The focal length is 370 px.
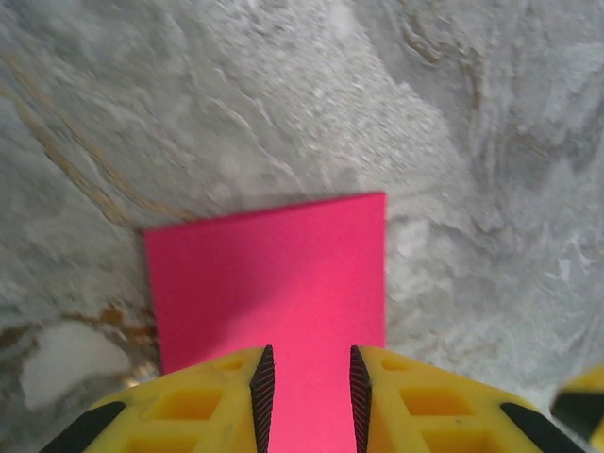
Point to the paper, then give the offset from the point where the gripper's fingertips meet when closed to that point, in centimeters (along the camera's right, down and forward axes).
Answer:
(269, 273), offset (-1.3, -2.1, 2.3)

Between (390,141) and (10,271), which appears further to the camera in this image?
(390,141)

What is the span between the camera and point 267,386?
8.3 centimetres

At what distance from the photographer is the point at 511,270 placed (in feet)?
0.799

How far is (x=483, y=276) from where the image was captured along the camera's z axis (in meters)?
0.217

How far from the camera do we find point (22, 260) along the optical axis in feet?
0.252

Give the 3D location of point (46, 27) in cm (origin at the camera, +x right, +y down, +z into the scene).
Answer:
(-5.3, -4.1, 7.5)

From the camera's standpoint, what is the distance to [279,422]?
0.414 feet

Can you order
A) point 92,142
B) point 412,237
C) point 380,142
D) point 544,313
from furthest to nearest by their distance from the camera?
1. point 544,313
2. point 412,237
3. point 380,142
4. point 92,142

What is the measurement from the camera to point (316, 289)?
0.129 m

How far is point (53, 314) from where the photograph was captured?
82 mm

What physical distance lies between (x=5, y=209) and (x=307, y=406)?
110mm

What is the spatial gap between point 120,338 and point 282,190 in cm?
6.1

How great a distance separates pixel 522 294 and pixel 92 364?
0.882 feet

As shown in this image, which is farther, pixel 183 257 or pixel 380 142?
pixel 380 142

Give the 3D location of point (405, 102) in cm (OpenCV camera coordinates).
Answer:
(4.1, -5.1, 15.2)

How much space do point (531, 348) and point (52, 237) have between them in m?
0.326

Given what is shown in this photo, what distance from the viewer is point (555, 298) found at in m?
0.312
